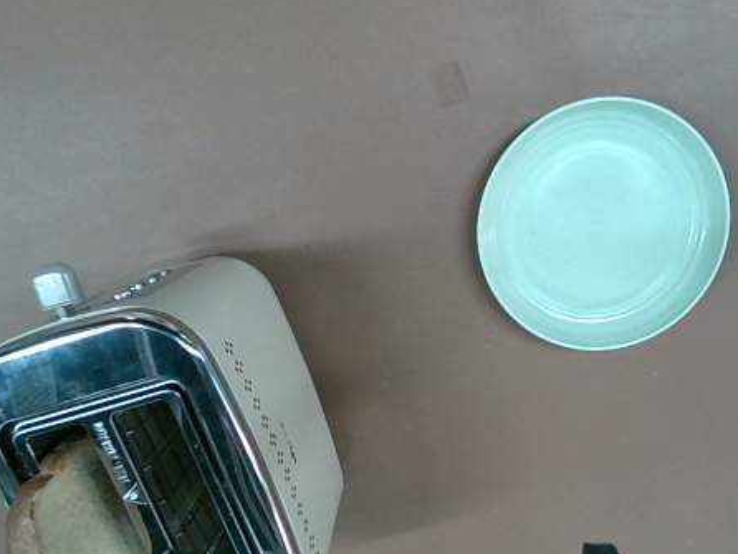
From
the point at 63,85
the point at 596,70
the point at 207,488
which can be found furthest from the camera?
the point at 63,85

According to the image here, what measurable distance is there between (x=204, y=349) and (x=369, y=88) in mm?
246

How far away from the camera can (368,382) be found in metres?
0.555

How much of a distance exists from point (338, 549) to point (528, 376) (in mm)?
245

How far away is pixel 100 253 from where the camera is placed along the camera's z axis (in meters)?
0.546

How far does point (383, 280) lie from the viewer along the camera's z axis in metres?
0.534

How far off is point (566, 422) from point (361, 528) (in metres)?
0.214

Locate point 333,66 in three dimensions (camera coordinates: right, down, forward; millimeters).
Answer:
(-25, -158, 501)

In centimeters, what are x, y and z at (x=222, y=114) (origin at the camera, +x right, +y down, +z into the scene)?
(-11.1, -12.4, 51.5)

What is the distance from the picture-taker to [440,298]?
1.751 feet

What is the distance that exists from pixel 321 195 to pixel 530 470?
0.305m

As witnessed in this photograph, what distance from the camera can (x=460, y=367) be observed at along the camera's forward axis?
546 mm

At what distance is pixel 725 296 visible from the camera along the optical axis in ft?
1.688

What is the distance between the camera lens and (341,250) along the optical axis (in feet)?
1.742

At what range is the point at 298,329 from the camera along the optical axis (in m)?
0.549

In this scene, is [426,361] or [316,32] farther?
[426,361]

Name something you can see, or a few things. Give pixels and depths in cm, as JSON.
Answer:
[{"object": "toasted slice", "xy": [70, 543], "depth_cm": 36.7}]

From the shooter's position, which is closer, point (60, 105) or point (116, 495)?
point (116, 495)
